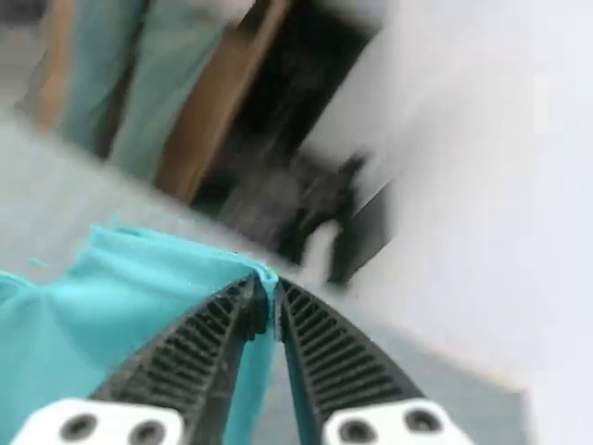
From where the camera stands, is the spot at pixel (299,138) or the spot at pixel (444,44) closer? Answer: spot at pixel (444,44)
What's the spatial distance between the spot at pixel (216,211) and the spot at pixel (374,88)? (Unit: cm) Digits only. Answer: 84
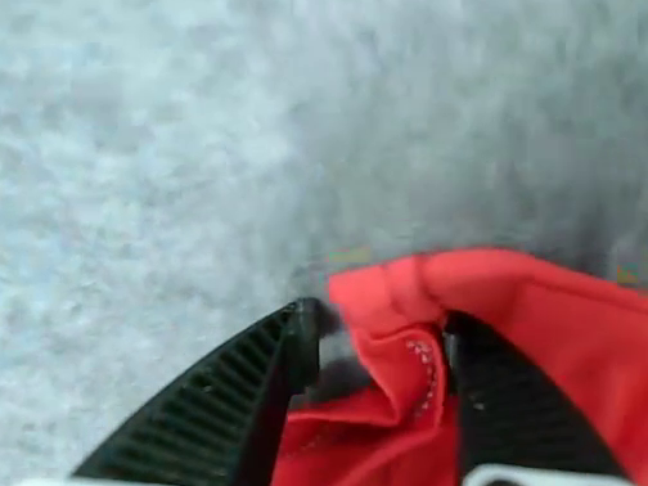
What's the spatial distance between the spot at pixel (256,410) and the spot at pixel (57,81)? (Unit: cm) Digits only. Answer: 7
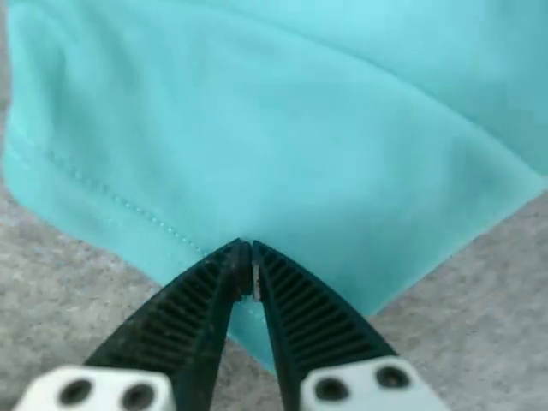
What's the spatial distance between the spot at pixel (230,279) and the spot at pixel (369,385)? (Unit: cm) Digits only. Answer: 5
